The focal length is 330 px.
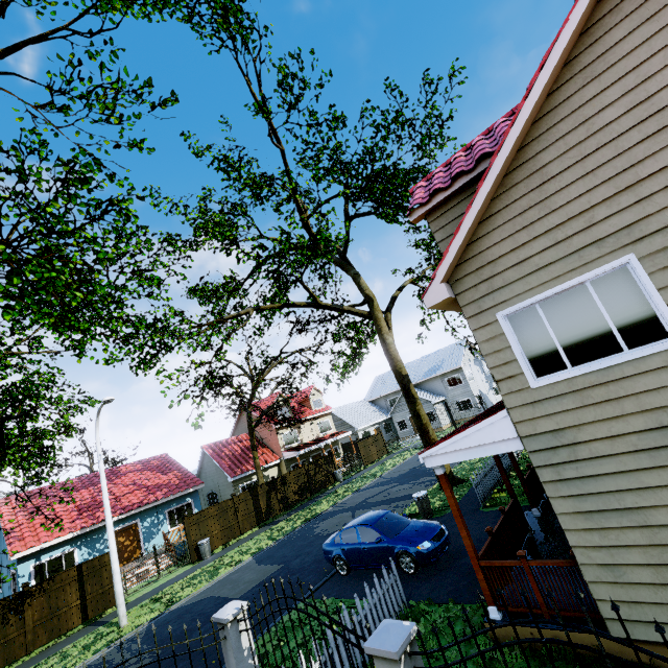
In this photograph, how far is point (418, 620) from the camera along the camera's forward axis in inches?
295

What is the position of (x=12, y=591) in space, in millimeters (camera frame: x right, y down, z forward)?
(-17956, 14347, 18625)

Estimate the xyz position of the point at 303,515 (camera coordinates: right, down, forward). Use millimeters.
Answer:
(-1992, 11716, 21609)

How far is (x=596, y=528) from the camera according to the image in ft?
16.7

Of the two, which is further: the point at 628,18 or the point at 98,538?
the point at 98,538

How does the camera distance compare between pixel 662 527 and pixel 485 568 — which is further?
pixel 485 568

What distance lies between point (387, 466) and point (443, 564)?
66.9 feet

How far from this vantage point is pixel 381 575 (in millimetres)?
10289

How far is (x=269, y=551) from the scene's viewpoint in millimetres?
16906

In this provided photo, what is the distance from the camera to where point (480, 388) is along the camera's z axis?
41.8 metres

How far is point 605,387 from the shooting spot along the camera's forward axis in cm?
501

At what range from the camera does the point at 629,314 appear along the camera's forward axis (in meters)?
4.87

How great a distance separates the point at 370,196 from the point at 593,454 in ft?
56.1

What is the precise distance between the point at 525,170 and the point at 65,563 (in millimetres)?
27524

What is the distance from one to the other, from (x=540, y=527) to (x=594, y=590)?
4.16m

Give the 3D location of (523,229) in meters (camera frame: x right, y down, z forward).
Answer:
(3.22, -1.78, 5.68)

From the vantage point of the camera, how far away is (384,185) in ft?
65.7

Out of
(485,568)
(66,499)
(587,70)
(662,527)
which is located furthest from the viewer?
(66,499)

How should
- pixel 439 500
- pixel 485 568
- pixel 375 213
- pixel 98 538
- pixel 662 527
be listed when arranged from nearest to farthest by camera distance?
pixel 662 527 → pixel 485 568 → pixel 439 500 → pixel 375 213 → pixel 98 538

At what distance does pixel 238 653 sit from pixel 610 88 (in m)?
10.3

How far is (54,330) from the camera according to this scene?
8.59 metres

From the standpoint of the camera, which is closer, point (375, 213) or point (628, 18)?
point (628, 18)

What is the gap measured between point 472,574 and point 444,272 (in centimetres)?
779
